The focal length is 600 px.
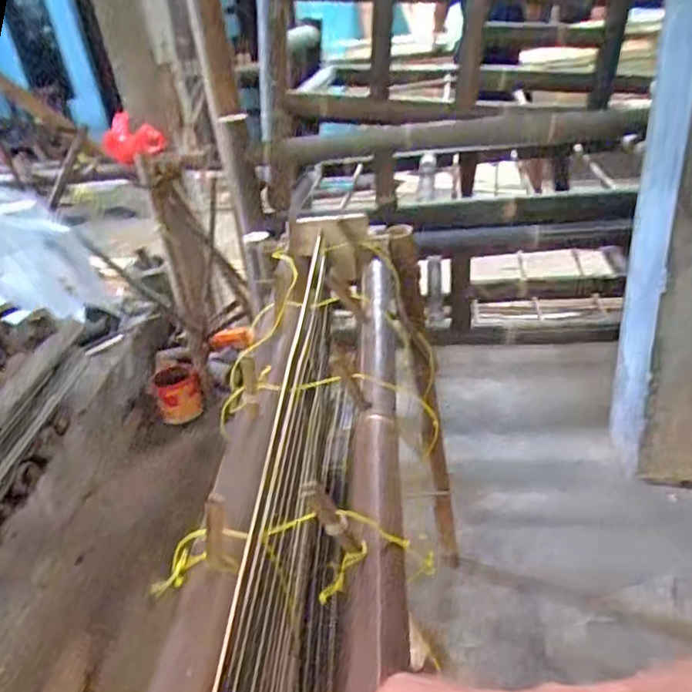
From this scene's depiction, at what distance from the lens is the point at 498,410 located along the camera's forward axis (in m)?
2.012

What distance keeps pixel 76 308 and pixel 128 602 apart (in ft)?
2.755

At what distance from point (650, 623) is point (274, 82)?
160.1 cm

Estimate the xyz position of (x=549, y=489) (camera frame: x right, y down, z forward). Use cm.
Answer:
(55.7, 39.3, 164.6)

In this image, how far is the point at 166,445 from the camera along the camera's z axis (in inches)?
77.27

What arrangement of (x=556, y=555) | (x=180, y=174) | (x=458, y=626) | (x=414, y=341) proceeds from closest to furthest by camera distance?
(x=414, y=341), (x=458, y=626), (x=556, y=555), (x=180, y=174)

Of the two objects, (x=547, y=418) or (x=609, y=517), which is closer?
(x=609, y=517)

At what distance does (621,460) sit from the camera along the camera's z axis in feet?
5.496

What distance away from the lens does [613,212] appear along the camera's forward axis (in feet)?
5.499

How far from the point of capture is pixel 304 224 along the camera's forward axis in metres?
0.894

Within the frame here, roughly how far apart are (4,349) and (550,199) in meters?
1.432

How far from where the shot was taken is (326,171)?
7.029ft

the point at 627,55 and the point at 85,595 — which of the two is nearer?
the point at 85,595

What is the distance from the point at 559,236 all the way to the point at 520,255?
0.269 meters

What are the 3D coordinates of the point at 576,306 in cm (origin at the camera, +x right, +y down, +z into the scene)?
(87.7, -15.1, 229.6)

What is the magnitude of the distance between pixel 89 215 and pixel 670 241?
6.960 feet

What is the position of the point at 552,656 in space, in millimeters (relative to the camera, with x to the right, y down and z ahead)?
(442, 663, 1287)

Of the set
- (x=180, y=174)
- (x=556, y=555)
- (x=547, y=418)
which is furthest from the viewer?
(x=547, y=418)

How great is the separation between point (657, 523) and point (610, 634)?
36.2cm

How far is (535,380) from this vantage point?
6.487ft

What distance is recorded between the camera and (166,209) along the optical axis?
176.9cm

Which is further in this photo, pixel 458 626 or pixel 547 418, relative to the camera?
pixel 547 418

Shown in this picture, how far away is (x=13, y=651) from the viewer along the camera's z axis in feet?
4.334
